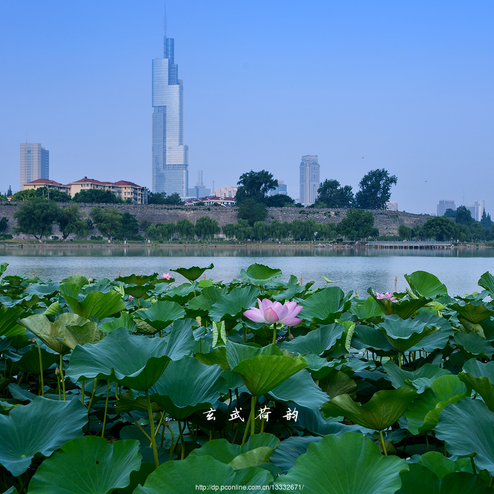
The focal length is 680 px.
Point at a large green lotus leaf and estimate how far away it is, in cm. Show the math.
Position in the image: (121, 359)
Endpoints: (70, 361), (182, 355)
Apparent size = sqrt((182 - 70)^2 + (361 - 355)^2) = 112 px
Physical size ≈ 45.5 cm
Depth = focal length * physical size / apparent size = 680 * 45.5 / 112 = 276.2 cm
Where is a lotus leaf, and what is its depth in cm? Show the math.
Position in the image: (372, 409)
Endpoints: (323, 413), (415, 397)
Apparent size = sqrt((415 - 323)^2 + (413 - 397)^2) = 93 px
Physical size ≈ 35.3 cm
Depth = focal length * physical size / apparent size = 680 * 35.3 / 93 = 258.1 cm
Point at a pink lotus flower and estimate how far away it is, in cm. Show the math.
Position in the image: (275, 313)
Endpoints: (243, 312), (298, 313)
Apparent size = sqrt((298 - 243)^2 + (313 - 312)^2) = 55 px
Physical size ≈ 26.4 cm
Depth = focal length * physical size / apparent size = 680 * 26.4 / 55 = 326.4 cm
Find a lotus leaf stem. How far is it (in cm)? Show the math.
Position in the image: (152, 429)
Endpoints: (146, 389), (157, 467)
Apparent size = sqrt((157 - 146)^2 + (467 - 389)^2) = 79 px
Physical size ≈ 29.7 cm
Depth = focal length * physical size / apparent size = 680 * 29.7 / 79 = 255.6 cm
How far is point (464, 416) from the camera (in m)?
2.40
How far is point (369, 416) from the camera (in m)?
2.58
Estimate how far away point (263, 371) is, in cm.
253.7
